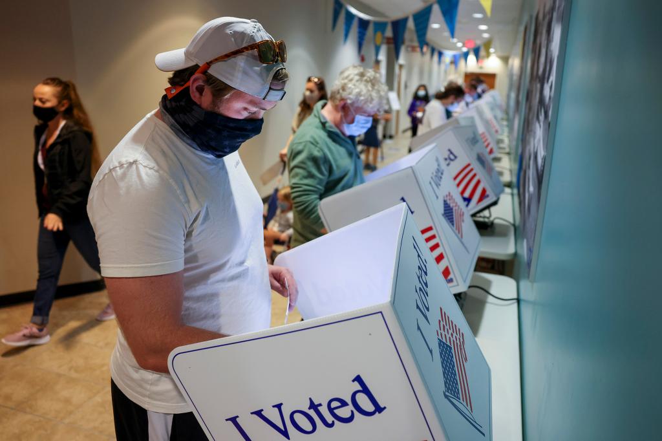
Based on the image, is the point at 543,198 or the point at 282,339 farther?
the point at 543,198

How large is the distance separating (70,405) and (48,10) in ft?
7.70

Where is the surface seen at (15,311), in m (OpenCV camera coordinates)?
(-2.12, 0.61, 3.47)

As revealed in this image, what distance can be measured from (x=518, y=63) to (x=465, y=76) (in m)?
19.3

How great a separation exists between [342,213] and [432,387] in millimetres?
1051

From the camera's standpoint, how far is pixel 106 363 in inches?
114

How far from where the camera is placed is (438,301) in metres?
0.93

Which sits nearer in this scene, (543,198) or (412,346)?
(412,346)

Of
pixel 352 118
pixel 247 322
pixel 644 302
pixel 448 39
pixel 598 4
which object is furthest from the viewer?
pixel 448 39

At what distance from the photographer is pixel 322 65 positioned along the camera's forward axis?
6914 millimetres

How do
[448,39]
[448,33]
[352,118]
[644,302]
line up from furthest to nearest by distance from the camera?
[448,39]
[448,33]
[352,118]
[644,302]

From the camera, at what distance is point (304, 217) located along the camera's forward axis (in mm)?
2115

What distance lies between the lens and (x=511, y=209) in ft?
10.6

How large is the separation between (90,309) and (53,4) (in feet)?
6.50

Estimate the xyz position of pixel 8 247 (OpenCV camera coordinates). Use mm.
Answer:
(-2165, 180, 3463)

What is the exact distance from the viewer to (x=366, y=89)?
6.89 ft

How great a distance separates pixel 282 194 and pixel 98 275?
1.63 m

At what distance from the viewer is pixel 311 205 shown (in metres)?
2.08

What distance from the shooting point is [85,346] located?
10.0ft

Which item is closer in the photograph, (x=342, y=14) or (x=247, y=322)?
(x=247, y=322)

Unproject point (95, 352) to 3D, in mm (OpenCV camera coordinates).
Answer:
(-1368, 768, 3000)

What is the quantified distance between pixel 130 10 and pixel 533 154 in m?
3.00

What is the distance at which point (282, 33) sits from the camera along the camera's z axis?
537 centimetres
